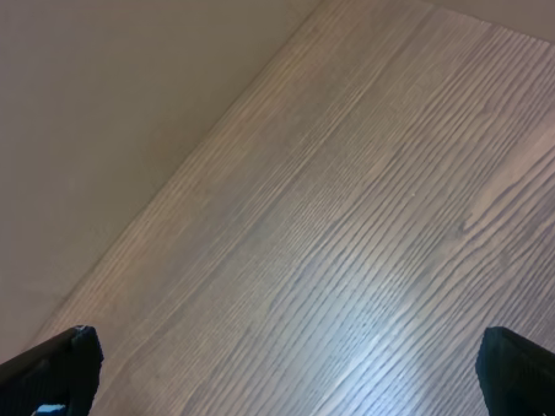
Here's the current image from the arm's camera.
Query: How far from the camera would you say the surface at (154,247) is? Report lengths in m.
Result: Maybe 0.575 meters.
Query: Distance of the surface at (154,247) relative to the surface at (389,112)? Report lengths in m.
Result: Best guess: 0.375 meters.
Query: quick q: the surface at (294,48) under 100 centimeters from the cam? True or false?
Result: true
